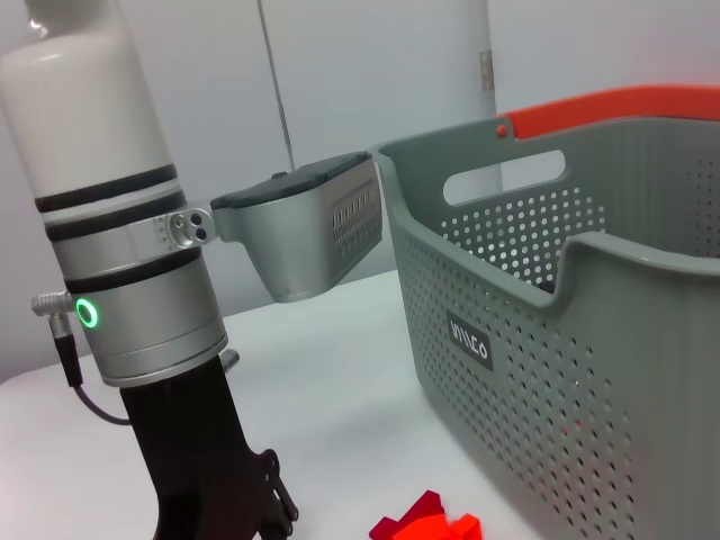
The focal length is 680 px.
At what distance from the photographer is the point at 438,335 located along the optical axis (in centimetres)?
44.2

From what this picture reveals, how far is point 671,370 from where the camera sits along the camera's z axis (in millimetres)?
236

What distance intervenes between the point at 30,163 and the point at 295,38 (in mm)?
503

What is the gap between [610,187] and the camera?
57.6cm

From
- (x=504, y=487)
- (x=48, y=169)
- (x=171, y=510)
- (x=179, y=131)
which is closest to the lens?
(x=48, y=169)

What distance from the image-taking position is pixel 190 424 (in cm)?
31.1

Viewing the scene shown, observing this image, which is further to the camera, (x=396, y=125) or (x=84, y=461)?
(x=396, y=125)

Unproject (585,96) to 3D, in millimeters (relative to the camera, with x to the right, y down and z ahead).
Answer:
(178, -145, 559)

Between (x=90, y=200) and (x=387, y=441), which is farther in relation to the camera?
(x=387, y=441)

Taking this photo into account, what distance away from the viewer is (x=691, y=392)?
0.233m

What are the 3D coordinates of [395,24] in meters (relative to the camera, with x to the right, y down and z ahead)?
(0.032, -0.275, 0.755)

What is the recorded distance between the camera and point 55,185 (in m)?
0.276

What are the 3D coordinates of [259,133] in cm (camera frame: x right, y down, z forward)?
(-11.9, -15.6, 75.6)

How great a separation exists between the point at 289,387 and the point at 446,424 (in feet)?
0.523

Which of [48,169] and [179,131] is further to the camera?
[179,131]

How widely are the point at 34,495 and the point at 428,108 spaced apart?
55.9cm

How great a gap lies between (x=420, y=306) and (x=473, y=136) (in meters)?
0.156

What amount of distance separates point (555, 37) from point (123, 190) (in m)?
0.517

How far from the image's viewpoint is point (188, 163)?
746 mm

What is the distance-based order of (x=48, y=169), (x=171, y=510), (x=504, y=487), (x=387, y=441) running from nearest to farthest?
(x=48, y=169) → (x=171, y=510) → (x=504, y=487) → (x=387, y=441)

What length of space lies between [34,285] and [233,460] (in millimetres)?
512

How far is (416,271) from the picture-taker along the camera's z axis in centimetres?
45.3

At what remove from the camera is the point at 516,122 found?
0.549 m
